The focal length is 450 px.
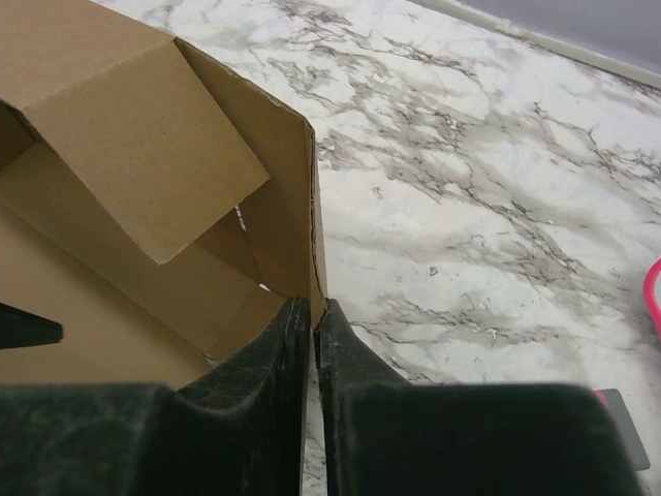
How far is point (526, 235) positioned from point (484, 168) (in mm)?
68

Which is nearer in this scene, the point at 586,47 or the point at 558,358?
the point at 558,358

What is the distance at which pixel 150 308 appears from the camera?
308mm

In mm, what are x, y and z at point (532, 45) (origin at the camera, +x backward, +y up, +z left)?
(-452, 204, -204)

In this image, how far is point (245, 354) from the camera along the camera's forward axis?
0.09 metres

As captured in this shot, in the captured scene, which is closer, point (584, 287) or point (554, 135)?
point (584, 287)

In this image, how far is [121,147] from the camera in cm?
14.1

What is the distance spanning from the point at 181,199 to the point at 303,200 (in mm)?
48

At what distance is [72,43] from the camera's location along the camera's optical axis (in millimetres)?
150

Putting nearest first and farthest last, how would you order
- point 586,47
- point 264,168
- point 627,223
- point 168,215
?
point 168,215 → point 264,168 → point 627,223 → point 586,47

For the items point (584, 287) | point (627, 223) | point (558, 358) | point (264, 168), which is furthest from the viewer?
point (627, 223)

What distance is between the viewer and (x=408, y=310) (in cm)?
30.6

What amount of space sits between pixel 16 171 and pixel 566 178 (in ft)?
1.49

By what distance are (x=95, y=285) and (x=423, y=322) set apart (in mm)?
232

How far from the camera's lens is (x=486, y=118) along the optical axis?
39.9cm

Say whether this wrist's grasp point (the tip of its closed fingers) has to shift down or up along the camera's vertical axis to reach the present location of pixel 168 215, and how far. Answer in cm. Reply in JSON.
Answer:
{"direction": "up", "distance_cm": 3.1}

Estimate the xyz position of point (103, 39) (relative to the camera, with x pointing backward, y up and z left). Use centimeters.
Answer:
(-15.2, 7.1, 7.7)

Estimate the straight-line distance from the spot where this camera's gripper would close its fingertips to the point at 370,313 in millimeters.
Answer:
161

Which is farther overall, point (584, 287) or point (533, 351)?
point (584, 287)

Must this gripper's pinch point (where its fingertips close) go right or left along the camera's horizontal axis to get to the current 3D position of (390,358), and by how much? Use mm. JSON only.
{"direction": "right", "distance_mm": 44}

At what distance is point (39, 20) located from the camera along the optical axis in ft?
0.53

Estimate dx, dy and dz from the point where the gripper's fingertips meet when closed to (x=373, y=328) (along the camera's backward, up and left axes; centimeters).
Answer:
(-15.1, -3.4, -3.4)

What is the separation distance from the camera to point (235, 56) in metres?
0.45

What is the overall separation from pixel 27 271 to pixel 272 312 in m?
0.19

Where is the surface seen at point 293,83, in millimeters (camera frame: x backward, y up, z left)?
(-426, 156, 35)

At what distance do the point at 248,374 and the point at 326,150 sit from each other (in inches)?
12.47

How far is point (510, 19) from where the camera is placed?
480 mm
